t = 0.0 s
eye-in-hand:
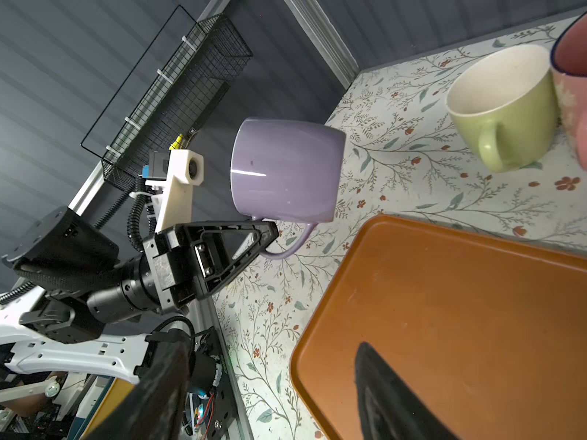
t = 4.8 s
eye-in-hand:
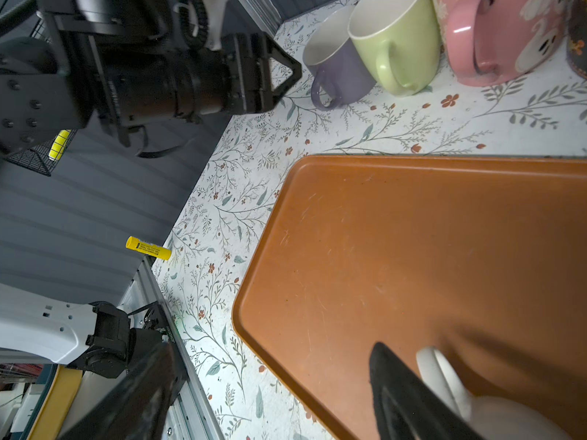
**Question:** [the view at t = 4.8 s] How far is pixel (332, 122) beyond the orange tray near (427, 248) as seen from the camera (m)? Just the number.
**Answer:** 0.149

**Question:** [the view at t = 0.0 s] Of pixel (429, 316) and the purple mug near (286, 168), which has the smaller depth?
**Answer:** purple mug near (286, 168)

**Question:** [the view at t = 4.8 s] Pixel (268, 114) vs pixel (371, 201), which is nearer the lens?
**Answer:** pixel (371, 201)

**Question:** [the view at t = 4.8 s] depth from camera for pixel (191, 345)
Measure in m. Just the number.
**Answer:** 0.414

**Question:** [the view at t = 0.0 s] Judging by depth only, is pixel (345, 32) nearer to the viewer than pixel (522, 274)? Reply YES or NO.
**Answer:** NO.

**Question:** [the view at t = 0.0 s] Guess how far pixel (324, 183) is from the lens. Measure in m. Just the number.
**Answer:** 0.185

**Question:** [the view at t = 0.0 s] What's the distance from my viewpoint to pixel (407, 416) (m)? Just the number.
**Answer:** 0.064

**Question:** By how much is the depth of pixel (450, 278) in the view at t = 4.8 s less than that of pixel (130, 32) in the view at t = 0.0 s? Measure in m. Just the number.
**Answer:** 0.265

